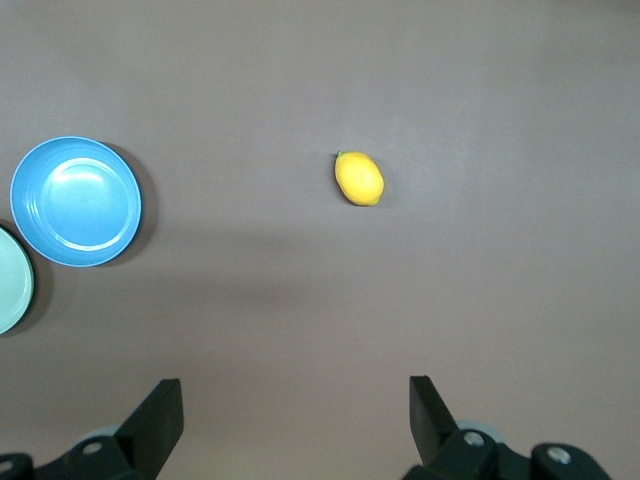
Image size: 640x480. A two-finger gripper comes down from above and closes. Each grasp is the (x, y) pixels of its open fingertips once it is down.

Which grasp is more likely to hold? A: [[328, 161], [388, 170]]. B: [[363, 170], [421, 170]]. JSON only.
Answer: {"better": "A", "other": "finger_hits_object"}

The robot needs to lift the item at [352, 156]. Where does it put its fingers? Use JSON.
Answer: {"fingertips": [[351, 209], [368, 150]]}

